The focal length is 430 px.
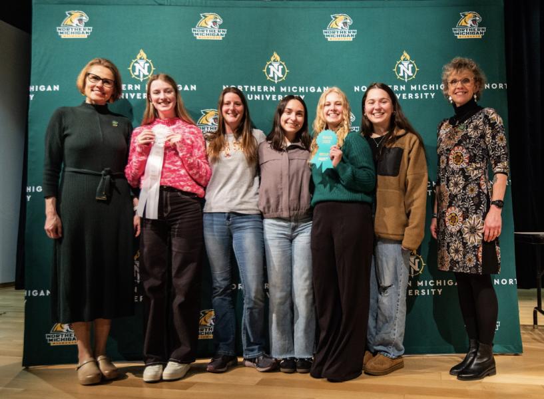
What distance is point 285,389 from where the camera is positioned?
7.69ft

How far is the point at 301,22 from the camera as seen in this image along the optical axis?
3.16 metres

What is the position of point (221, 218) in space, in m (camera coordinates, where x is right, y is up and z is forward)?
(-0.31, -0.12, 2.67)

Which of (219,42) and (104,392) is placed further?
(219,42)

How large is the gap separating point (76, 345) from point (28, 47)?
5161mm

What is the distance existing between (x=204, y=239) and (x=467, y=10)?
252 cm

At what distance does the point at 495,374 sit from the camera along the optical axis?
258cm

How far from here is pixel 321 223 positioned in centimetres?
249

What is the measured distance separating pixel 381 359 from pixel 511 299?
119cm

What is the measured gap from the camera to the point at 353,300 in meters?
2.45

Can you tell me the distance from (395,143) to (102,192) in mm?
1755

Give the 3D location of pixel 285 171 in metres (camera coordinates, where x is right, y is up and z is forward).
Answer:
(0.08, 0.17, 2.60)

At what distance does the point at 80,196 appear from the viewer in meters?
2.48

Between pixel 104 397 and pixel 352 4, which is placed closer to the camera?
pixel 104 397

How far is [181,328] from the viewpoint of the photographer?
254 cm

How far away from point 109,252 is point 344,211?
1379 mm

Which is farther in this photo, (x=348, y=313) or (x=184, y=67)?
(x=184, y=67)

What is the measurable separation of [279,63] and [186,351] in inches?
80.8

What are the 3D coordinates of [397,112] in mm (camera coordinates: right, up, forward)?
(782, 547, 2703)

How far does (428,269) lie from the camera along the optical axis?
3.10 metres

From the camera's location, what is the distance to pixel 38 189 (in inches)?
118
